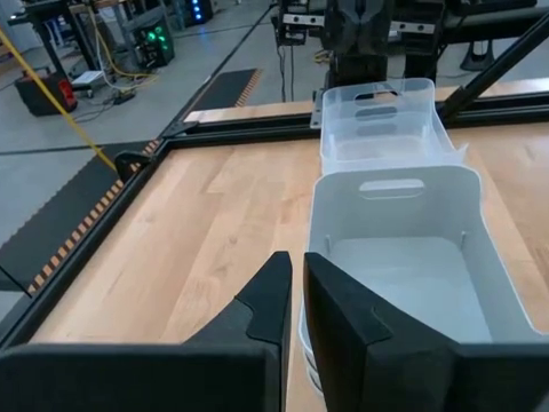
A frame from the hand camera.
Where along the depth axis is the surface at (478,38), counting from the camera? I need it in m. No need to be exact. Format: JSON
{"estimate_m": 0.90}
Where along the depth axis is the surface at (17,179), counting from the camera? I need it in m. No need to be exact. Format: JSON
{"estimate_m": 2.60}
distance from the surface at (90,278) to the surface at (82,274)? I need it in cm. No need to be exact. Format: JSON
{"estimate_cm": 2}
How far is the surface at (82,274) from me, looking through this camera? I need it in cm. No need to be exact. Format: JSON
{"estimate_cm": 48}
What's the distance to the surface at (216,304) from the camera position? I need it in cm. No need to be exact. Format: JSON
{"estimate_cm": 40}
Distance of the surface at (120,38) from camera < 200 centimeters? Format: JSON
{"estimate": false}
